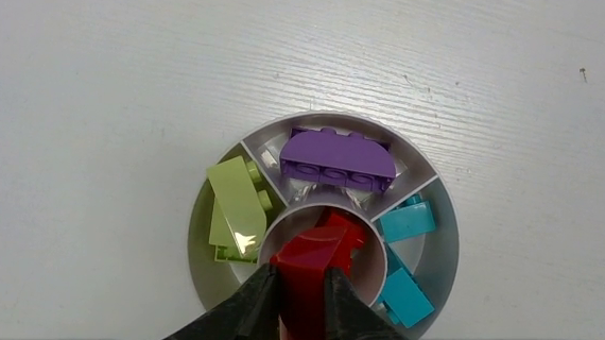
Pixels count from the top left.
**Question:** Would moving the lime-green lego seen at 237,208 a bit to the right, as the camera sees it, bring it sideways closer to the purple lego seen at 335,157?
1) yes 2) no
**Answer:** 1)

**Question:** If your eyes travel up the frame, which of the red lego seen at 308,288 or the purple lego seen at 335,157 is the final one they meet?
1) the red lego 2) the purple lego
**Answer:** 2)

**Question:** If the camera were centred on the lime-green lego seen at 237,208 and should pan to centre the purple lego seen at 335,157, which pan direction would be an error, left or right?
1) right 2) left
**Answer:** 2)

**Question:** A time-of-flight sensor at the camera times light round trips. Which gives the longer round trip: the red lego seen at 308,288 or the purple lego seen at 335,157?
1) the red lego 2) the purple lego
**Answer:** 2)

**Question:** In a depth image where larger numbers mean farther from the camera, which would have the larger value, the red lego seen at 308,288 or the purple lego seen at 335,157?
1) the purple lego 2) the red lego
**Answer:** 1)

